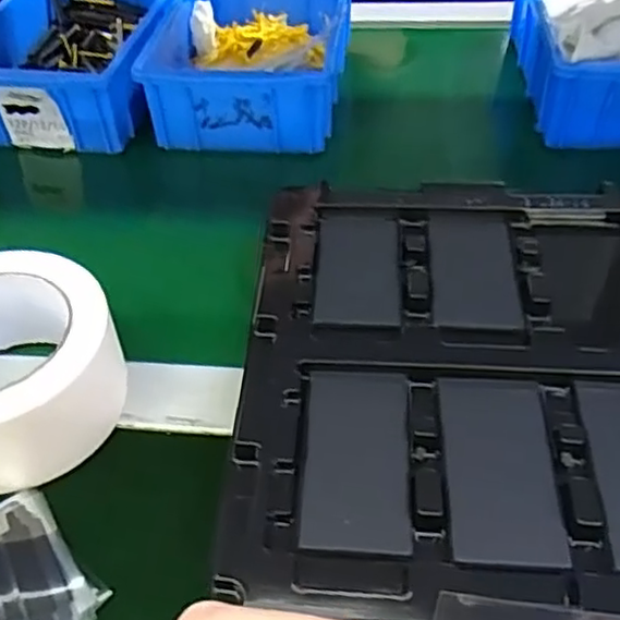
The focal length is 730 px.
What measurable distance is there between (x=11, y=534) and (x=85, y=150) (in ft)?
1.067

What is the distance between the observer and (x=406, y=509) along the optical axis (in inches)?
11.48

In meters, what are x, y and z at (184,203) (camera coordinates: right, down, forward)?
(-0.100, -0.085, 0.580)

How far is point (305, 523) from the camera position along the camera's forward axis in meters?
0.289

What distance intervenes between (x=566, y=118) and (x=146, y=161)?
0.302 m

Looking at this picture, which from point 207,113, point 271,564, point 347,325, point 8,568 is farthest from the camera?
point 207,113

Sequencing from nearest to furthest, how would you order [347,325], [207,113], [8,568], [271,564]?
[271,564] → [8,568] → [347,325] → [207,113]

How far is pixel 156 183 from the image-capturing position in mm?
570

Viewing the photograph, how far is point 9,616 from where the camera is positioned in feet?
0.941

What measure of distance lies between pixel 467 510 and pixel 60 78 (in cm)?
40.1

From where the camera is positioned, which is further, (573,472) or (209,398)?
(209,398)

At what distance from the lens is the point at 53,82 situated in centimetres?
51.0

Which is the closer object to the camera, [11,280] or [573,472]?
[573,472]

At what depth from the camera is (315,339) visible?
35.8cm

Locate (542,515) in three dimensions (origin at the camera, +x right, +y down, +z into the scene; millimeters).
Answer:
(91, 81, 288)

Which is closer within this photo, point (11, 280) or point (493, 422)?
point (493, 422)

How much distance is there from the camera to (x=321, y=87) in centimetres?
49.1

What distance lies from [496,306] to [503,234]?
0.060m

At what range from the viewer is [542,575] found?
0.270 meters

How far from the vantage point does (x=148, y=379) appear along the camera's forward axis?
15.01 inches

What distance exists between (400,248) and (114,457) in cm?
18.8

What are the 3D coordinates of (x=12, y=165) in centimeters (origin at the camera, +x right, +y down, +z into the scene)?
(-23.4, -11.4, 56.8)

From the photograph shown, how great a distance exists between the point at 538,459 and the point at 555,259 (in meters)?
0.131
